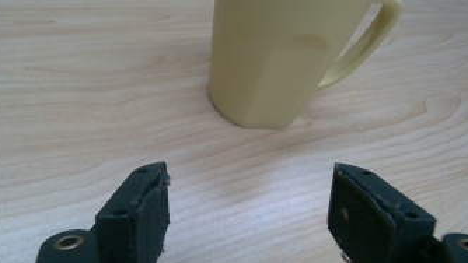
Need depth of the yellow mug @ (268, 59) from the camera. 6.5 in
